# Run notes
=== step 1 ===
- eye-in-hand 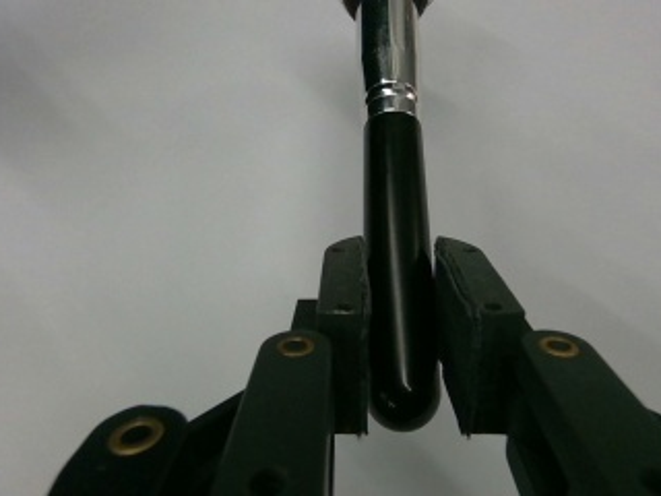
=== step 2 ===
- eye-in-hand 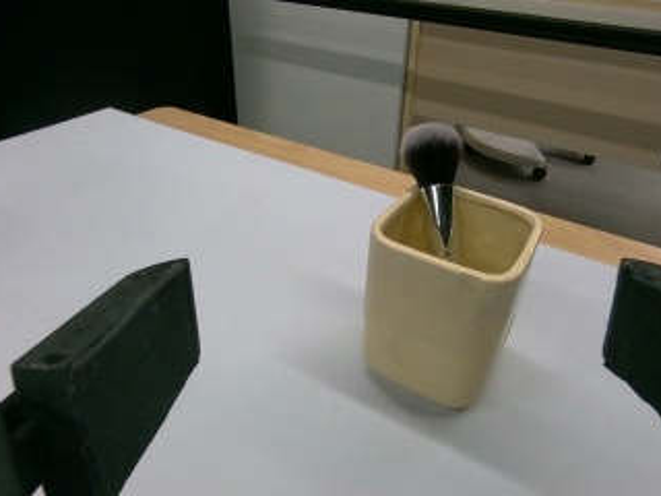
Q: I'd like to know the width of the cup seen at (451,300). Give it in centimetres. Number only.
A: 8
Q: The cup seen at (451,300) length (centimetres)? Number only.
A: 13
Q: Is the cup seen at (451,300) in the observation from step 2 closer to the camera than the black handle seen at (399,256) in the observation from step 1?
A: No
